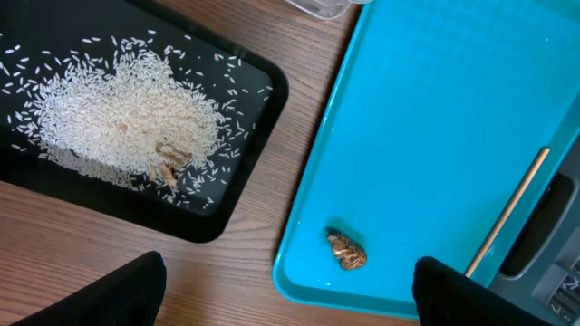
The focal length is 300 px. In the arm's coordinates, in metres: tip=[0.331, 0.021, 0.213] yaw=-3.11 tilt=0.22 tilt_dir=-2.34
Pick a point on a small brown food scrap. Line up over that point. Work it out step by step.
Small brown food scrap: pixel (349, 253)
Going straight down, the gripper lands at: (255, 134)
Error right in the image: about 0.101 m
Error up in the image: about -0.132 m
Image right, in the arm's axes = (cos(yaw), sin(yaw)) = (cos(-3.11), sin(-3.11)) = (-1.000, -0.032)
Image up, in the arm's axes = (-sin(yaw), cos(yaw)) = (0.032, -1.000)
Move = error right * image right + error up * image up = 0.101 * (-1.000, -0.032) + (-0.132) * (0.032, -1.000) = (-0.105, 0.129) m
Goal = tip + move = (0.331, 0.021) + (-0.105, 0.129) = (0.226, 0.150) m
Length of the move = sqrt((-0.105)^2 + 0.129^2) = 0.166 m
Already lined up (within 0.02 m)? 0.166 >= 0.02, so no
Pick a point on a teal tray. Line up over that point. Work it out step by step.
Teal tray: pixel (454, 99)
Going straight down, the gripper lands at: (255, 134)
Error right in the image: about 0.217 m
Error up in the image: about 0.035 m
Image right, in the arm's axes = (cos(yaw), sin(yaw)) = (cos(-3.11), sin(-3.11)) = (-1.000, -0.032)
Image up, in the arm's axes = (-sin(yaw), cos(yaw)) = (0.032, -1.000)
Move = error right * image right + error up * image up = 0.217 * (-1.000, -0.032) + 0.035 * (0.032, -1.000) = (-0.216, -0.042) m
Goal = tip + move = (0.331, 0.021) + (-0.216, -0.042) = (0.115, -0.021) m
Length of the move = sqrt((-0.216)^2 + (-0.042)^2) = 0.220 m
Already lined up (within 0.02 m)? 0.220 >= 0.02, so no
